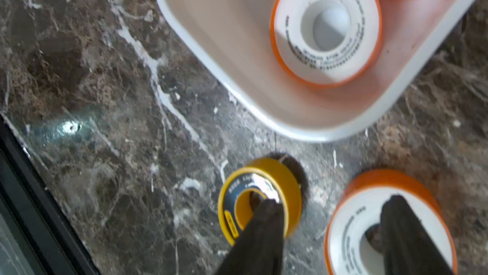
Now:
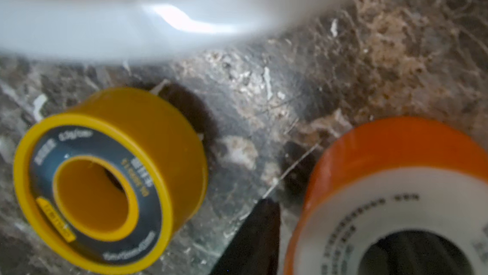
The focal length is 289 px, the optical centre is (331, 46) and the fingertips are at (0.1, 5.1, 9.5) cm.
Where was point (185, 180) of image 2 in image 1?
[293, 206]
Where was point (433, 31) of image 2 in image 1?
[412, 135]
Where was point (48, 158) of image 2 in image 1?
[235, 189]
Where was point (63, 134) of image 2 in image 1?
[244, 177]
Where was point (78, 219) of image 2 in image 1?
[241, 224]
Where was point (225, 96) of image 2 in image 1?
[315, 164]
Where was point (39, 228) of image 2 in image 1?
[223, 228]
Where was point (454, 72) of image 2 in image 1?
[425, 157]
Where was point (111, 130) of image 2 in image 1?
[265, 175]
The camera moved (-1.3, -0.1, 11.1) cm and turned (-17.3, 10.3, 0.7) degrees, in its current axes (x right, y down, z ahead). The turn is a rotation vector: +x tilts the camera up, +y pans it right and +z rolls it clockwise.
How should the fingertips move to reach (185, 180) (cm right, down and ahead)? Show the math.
Same point in image 1: (293, 206)
Lens distortion: small, but non-square pixels can throw off triangulation
Depth by eye ≈ 9.4 cm
Right of the camera ≈ -4.7 cm
Down from the camera ≈ 4.0 cm
From the fingertips = (right, down, depth) - fingertips = (-4.7, 4.0, 9.4) - (0.1, 5.1, 9.5) = (-4.8, -1.1, -0.1) cm
Is that point where the fingertips would close? maybe
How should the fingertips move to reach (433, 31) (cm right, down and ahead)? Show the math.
Same point in image 1: (412, 135)
Lens distortion: small
Without the rotation = (412, 135) rotated by (17.3, -10.3, -0.7) degrees = (356, 43)
Parallax in x = 356 - 433 = -77 px
Pixels from centre = 356 - 331 = 25 px
Depth = (focal length × move right - pixels from centre × move ahead) / parallax = (289 × (-1.3) - 25 × 11.1) / (-77) = (-375.7 - 277.5) / (-77) = -653.2 / (-77) = 8.5 cm
Right of the camera = (x - centre x) × depth / focal length = (433 - 331) × 8.5 / 289 = 3.0 cm
Down from the camera = (y - centre y) × depth / focal length = (31 - 46) × 8.5 / 289 = -0.4 cm
From the fingertips = (right, down, depth) - fingertips = (3.0, -0.4, 8.5) - (0.1, 5.1, 9.5) = (2.9, -5.5, -1.0) cm
Is that point where the fingertips would close? no
